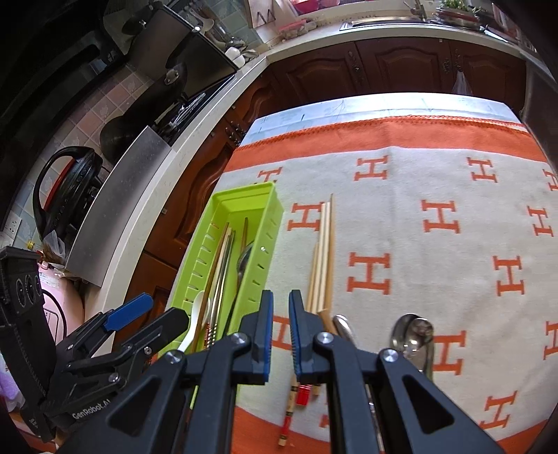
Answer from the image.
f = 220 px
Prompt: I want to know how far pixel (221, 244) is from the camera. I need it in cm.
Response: 31.9 cm

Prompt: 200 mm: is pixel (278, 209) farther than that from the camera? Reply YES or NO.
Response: YES

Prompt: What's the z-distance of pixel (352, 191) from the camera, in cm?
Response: 26.5 cm

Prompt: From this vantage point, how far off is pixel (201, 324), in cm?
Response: 25.2 cm

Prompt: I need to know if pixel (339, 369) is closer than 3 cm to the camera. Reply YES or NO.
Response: NO

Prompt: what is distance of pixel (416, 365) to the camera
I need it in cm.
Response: 14.1 cm

